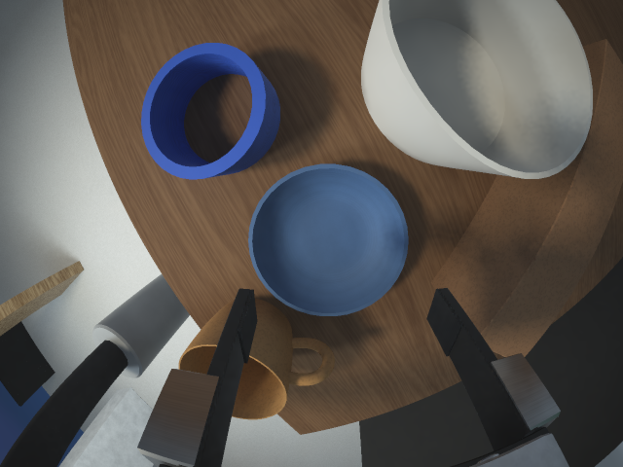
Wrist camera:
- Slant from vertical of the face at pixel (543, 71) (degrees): 1°
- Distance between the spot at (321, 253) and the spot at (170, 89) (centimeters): 17 cm
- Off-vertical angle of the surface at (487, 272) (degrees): 0°
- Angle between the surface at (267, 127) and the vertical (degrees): 0°
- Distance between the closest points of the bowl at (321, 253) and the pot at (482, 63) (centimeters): 3 cm
